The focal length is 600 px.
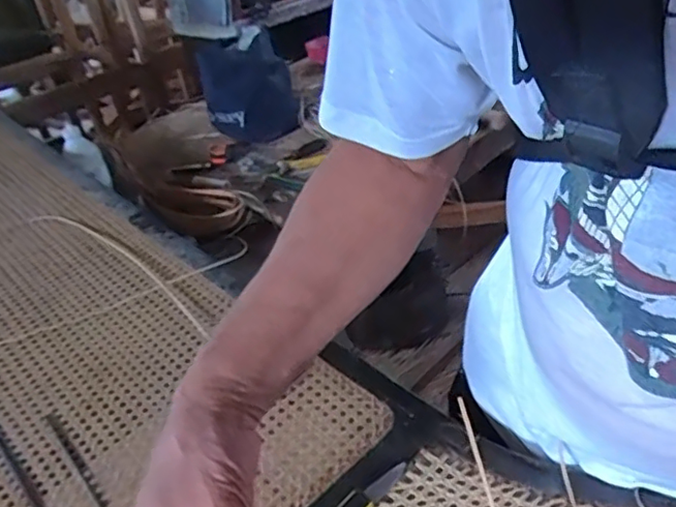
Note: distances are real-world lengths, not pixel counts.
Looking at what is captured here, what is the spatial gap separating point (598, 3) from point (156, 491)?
30.8 cm

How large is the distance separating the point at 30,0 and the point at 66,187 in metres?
1.510

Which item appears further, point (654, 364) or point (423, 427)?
point (423, 427)

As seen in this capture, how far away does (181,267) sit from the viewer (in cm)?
82.2

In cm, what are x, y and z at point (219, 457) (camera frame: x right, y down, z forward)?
(-6.4, 11.1, 33.1)

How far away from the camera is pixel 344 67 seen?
0.370 m

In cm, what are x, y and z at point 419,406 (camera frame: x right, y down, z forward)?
(8.3, 15.6, 62.1)

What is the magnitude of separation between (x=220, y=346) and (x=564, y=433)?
27.6 centimetres

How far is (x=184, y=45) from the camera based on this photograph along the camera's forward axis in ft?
7.382

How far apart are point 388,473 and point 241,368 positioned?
0.260m

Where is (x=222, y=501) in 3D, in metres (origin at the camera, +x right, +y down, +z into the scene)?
(-0.060, 0.128, 0.317)

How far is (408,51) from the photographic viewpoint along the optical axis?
0.319 meters

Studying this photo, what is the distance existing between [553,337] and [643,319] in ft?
0.293

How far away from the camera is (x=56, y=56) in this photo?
228.8cm

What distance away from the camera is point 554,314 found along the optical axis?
35.3 centimetres

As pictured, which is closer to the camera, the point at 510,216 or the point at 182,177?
the point at 510,216

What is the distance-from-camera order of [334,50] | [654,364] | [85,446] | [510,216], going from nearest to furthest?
1. [654,364]
2. [334,50]
3. [510,216]
4. [85,446]

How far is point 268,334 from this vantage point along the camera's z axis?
0.377 metres

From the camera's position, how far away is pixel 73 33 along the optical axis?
2.482 meters

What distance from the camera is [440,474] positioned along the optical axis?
1.819 ft

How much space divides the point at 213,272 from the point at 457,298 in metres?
0.987

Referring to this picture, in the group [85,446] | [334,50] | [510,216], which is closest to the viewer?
[334,50]

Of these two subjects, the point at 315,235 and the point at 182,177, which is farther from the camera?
the point at 182,177
